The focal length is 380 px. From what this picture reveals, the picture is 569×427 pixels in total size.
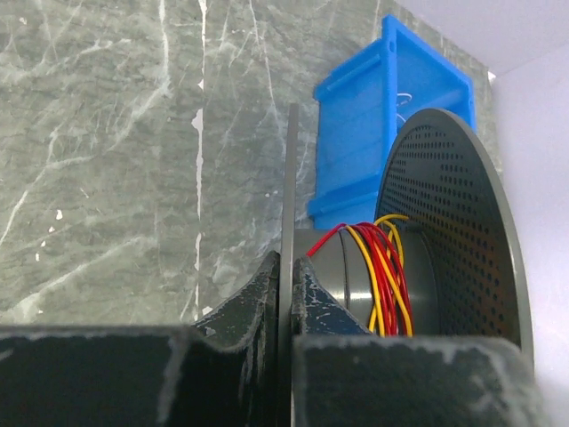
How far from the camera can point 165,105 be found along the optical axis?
1.086 ft

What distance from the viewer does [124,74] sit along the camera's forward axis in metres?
0.316

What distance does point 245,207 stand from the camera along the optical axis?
35.8 cm

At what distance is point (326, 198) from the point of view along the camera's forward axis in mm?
373

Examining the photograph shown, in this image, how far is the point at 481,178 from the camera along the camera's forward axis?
11.8cm

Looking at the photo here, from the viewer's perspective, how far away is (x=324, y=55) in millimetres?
462

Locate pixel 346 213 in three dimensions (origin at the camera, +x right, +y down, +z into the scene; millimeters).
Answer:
(57, 1, 351)

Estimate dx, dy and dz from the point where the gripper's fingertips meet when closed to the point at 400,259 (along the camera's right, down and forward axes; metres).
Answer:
(0.045, 0.001, 0.007)

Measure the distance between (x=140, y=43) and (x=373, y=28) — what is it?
34.2cm

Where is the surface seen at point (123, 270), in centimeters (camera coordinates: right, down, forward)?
(-11.8, 4.2, 28.7)

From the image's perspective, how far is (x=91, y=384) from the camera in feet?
0.106

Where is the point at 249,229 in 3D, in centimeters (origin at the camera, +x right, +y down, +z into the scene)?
(-3.2, 1.4, 35.6)

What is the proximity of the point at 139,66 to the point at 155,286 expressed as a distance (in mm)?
181

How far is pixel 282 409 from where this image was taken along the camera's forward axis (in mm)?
90

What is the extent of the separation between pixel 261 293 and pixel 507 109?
0.844 meters

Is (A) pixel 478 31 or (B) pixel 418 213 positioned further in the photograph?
(A) pixel 478 31

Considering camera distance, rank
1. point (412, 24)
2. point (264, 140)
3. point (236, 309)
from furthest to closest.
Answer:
point (412, 24) → point (264, 140) → point (236, 309)

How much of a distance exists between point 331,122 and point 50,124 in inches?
10.07

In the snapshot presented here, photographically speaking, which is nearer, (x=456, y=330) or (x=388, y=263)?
(x=456, y=330)

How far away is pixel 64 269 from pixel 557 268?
2.475ft

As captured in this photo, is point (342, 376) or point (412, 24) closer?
point (342, 376)

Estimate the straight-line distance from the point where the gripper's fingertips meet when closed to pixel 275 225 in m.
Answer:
0.225

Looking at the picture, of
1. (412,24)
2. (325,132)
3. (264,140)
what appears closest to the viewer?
(264,140)

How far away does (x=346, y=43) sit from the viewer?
0.492 metres

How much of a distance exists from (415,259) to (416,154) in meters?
0.049

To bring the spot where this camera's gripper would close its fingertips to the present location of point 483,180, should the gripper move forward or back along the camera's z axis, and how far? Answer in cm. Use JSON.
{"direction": "back", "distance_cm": 3.2}

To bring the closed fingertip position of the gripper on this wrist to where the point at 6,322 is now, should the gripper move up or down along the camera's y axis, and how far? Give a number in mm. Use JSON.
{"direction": "down", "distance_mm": 49}
